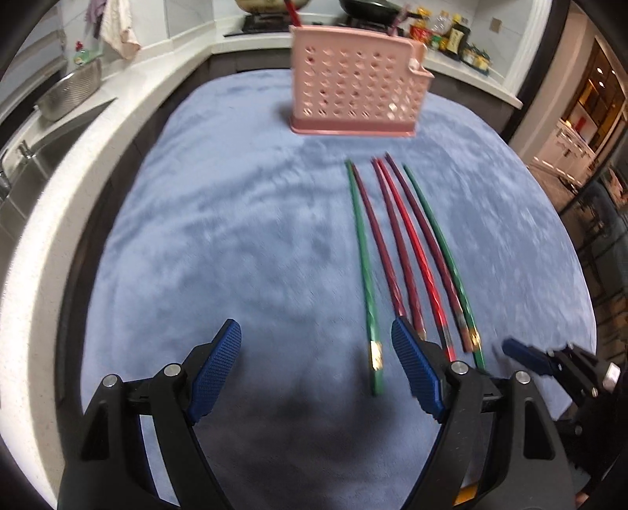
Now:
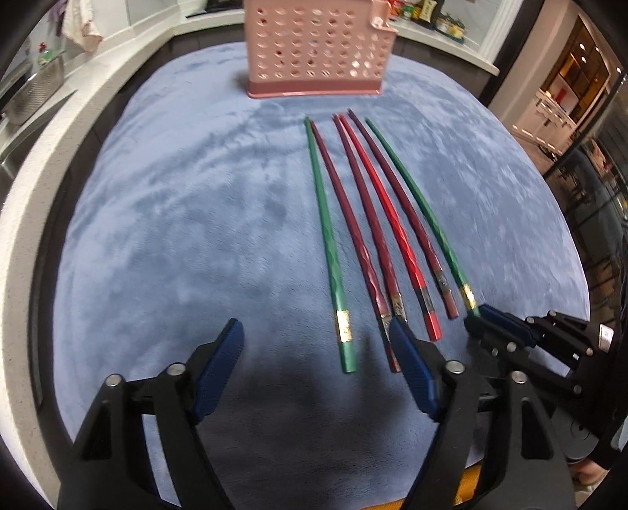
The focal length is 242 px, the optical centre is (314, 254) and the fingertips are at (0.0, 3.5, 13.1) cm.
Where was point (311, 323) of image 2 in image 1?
[348, 352]
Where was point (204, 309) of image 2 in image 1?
[253, 333]
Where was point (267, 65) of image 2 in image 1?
[311, 103]
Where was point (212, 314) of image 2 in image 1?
[260, 338]
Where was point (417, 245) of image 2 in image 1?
[441, 287]
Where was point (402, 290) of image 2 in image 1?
[426, 326]
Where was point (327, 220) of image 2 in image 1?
[366, 261]
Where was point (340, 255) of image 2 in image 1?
[376, 294]
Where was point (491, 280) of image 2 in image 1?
[504, 319]
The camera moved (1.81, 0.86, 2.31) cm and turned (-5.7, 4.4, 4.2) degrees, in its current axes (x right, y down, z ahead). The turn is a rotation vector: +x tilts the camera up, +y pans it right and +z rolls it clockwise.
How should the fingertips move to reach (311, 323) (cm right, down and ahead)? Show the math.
Same point in image 1: (348, 352)
Lens distortion: too large to triangulate
Depth by eye ≈ 14.5 cm
Right of the camera ≈ -0.2 cm
Down from the camera ≈ 4.3 cm
Offset = (right, down, depth) - fingertips = (-0.2, 4.3, 14.5) - (0.0, 3.5, 13.1) = (-0.2, 0.8, 1.4) cm
Would closing now pinch that exact spot? maybe
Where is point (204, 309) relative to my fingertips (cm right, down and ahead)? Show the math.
Same point in image 1: (253, 333)
Lens distortion: too large to triangulate
Depth by eye ≈ 13.9 cm
Right of the camera ≈ -7.0 cm
Down from the camera ≈ 3.5 cm
Offset = (right, down, depth) - fingertips = (-7.0, 3.5, 13.9) - (0.0, 3.5, 13.1) = (-7.0, 0.0, 0.8) cm
Would closing now pinch that exact spot? no
